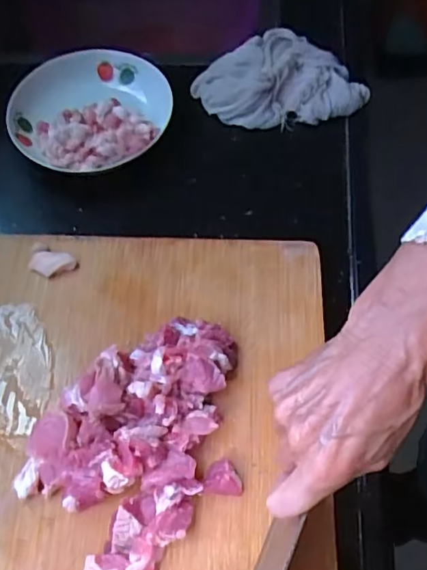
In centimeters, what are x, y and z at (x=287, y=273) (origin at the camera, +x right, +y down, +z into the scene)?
(6.5, -0.8, 48.4)

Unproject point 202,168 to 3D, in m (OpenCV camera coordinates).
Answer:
(-0.012, -0.117, 0.575)

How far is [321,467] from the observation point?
10.75 inches

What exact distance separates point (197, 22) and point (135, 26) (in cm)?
11.9

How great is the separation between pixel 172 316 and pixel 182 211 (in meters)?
0.128

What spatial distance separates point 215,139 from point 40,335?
0.287m

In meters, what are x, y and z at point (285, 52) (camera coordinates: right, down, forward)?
(0.074, -0.242, 0.613)

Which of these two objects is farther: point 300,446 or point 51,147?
point 51,147

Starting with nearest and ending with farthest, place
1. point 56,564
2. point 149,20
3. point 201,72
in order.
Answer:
point 56,564 < point 201,72 < point 149,20

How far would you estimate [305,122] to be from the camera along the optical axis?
1.981 feet

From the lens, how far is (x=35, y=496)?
1.233 feet

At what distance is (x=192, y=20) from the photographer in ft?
3.334

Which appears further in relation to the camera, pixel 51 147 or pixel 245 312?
pixel 51 147

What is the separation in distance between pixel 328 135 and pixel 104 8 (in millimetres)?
622

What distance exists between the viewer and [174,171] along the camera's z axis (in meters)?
0.566

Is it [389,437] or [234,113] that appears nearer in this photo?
[389,437]

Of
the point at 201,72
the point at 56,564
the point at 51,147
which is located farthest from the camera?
the point at 201,72

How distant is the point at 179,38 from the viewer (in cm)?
106.4

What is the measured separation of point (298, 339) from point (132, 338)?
0.458ft

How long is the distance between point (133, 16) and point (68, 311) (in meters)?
0.750

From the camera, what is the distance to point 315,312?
1.503 feet

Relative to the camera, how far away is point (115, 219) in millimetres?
551

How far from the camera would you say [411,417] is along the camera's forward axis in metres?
0.280
